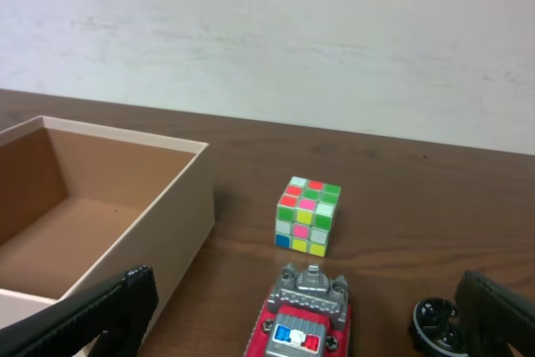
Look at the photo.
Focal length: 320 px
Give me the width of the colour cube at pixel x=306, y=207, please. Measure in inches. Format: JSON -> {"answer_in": 2.2}
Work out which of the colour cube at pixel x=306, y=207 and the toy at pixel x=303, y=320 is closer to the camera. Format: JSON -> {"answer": "toy"}
